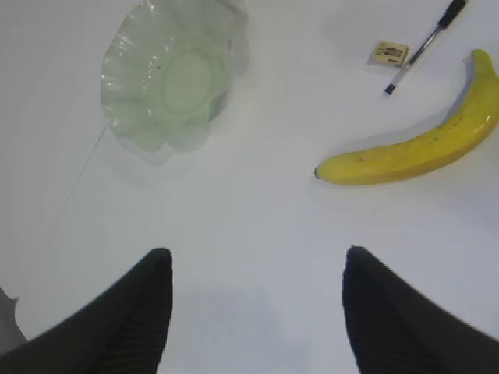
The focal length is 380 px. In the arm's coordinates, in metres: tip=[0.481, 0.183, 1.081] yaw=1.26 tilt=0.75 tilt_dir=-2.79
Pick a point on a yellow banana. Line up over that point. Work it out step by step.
Yellow banana: pixel (413, 145)
Spot straight below the gripper: (409, 261)
Error right in the image ~ 0.017 m
Error up in the image ~ 0.106 m
Image right, in the arm's axes = (cos(yaw), sin(yaw)) = (cos(1.26), sin(1.26)) = (0.306, 0.952)
Image up, in the arm's axes = (-sin(yaw), cos(yaw)) = (-0.952, 0.306)
Move = error right * image right + error up * image up = 0.017 * (0.306, 0.952) + 0.106 * (-0.952, 0.306) = (-0.096, 0.049) m
Goal = tip + move = (0.481, 0.183) + (-0.096, 0.049) = (0.385, 0.232) m
Length of the move = sqrt((-0.096)**2 + 0.049**2) = 0.108 m
Lined up to begin with (within 0.02 m)? 0.108 >= 0.02, so no
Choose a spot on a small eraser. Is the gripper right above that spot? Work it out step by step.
Small eraser: pixel (389, 53)
Spot straight below the gripper: (409, 261)
Error right in the image ~ -0.002 m
Error up in the image ~ 0.216 m
Image right, in the arm's axes = (cos(yaw), sin(yaw)) = (cos(1.26), sin(1.26)) = (0.306, 0.952)
Image up, in the arm's axes = (-sin(yaw), cos(yaw)) = (-0.952, 0.306)
Move = error right * image right + error up * image up = -0.002 * (0.306, 0.952) + 0.216 * (-0.952, 0.306) = (-0.206, 0.064) m
Goal = tip + move = (0.481, 0.183) + (-0.206, 0.064) = (0.275, 0.247) m
Length of the move = sqrt((-0.206)**2 + 0.064**2) = 0.216 m
Lined up (within 0.02 m)? 0.216 >= 0.02, so no
